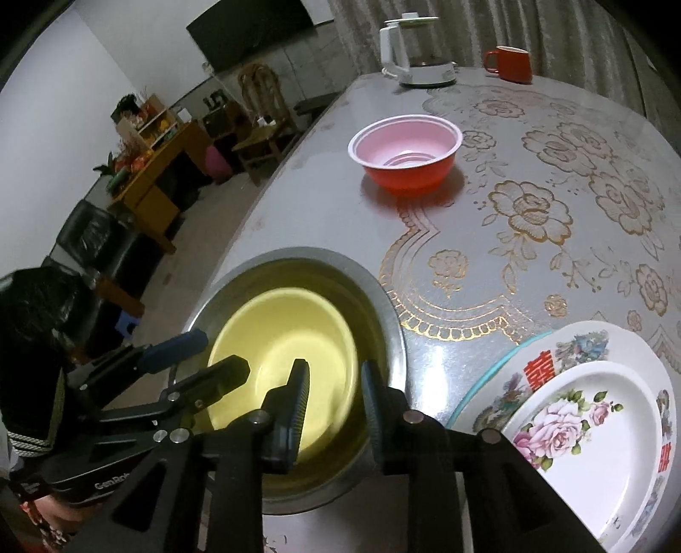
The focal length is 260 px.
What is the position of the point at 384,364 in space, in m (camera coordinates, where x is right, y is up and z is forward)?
(0.025, -0.034, 0.128)

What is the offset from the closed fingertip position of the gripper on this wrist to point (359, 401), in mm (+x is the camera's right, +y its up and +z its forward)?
(13, -21, 8)

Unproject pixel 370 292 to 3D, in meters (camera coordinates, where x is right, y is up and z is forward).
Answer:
(0.019, 0.003, 0.144)

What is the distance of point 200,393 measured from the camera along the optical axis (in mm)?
112

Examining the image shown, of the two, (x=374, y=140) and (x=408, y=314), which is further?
(x=374, y=140)

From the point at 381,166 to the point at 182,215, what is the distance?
112.61 inches

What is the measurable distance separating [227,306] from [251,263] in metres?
0.040

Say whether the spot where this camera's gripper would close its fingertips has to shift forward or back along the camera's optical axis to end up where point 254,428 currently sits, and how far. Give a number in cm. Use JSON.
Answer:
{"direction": "back", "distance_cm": 5.9}

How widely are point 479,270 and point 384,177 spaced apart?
0.114m

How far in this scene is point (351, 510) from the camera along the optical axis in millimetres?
132

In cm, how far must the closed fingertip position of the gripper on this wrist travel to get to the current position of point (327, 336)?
5.2

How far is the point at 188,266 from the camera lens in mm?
1837

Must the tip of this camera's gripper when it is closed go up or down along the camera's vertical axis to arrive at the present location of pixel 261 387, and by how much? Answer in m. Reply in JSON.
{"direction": "down", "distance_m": 0.033}

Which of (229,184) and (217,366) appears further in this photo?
(229,184)

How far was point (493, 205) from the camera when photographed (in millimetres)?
205

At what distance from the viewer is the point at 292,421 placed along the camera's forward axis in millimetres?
77

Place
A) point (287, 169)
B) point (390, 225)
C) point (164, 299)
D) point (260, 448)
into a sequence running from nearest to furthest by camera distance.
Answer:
point (260, 448) < point (390, 225) < point (287, 169) < point (164, 299)

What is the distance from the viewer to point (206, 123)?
190.4 cm

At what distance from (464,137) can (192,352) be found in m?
0.388

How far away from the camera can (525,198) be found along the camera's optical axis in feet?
0.641

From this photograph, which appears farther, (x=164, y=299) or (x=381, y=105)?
(x=164, y=299)

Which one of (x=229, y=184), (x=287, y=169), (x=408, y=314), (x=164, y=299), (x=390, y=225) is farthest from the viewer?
(x=229, y=184)

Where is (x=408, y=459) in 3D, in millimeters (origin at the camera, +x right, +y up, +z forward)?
(21, -45, 61)

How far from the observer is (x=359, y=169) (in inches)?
11.60

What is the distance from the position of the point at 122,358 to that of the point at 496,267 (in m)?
0.289

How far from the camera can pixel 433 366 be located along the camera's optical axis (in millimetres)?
163

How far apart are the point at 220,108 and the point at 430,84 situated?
87.75 inches
